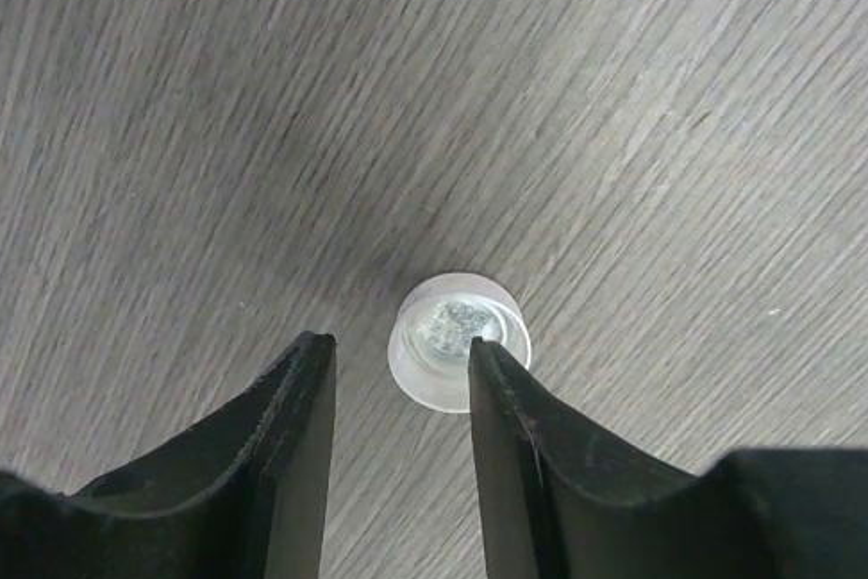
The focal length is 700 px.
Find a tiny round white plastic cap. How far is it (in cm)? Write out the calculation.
Location: (456, 308)
Opposite edges: (398, 381), (512, 297)
Apparent span = √((512 − 398)² + (381 − 297)²) = 142 px
Real span ≈ 3.2 cm
Depth = focal length × real span / apparent span = 700 × 3.2 / 142 = 15.8 cm
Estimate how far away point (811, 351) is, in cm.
16.1
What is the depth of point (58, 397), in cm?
18.1
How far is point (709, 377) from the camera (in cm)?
16.6
